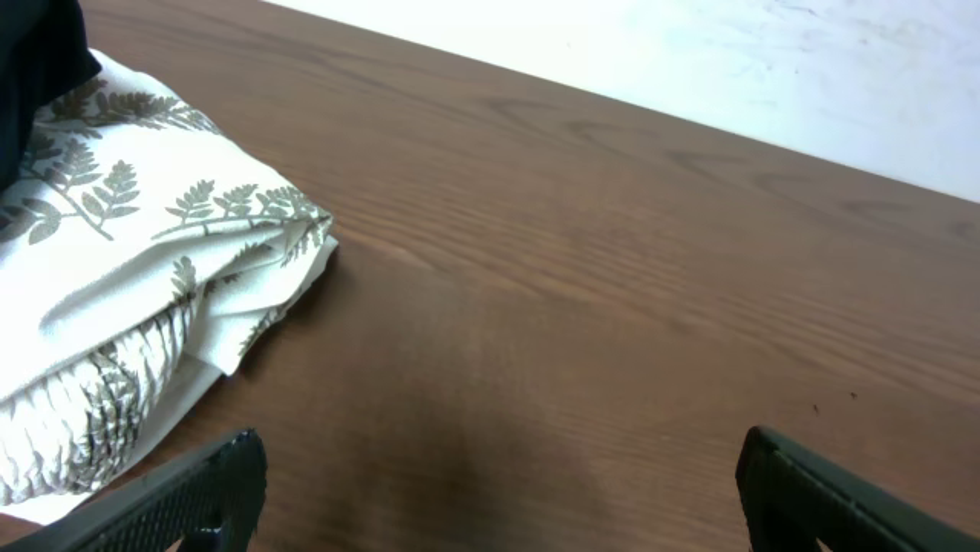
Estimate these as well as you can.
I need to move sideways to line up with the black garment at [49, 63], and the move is 141 millimetres left.
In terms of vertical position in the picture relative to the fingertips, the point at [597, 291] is further up.
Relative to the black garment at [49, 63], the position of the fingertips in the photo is lower.
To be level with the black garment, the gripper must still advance 100 millimetres.
